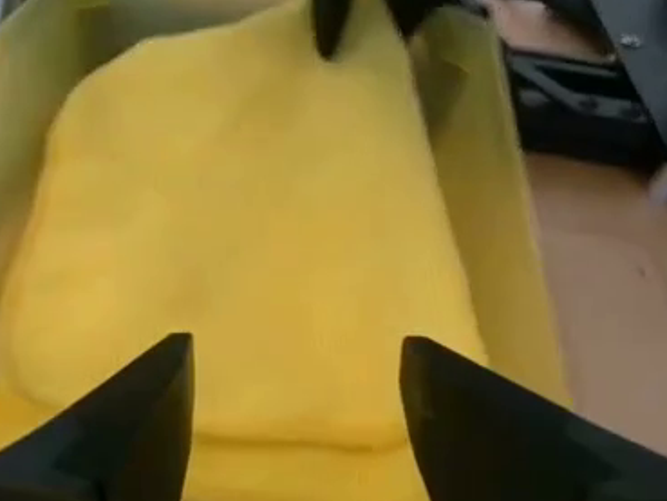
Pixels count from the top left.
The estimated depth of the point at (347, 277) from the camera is 173 millimetres.
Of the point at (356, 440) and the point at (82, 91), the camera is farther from the point at (82, 91).
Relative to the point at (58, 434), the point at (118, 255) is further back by 108 millimetres.
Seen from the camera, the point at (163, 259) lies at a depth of 173 millimetres.
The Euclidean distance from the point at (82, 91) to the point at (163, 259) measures 93 millimetres.
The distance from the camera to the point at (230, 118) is 211 millimetres.
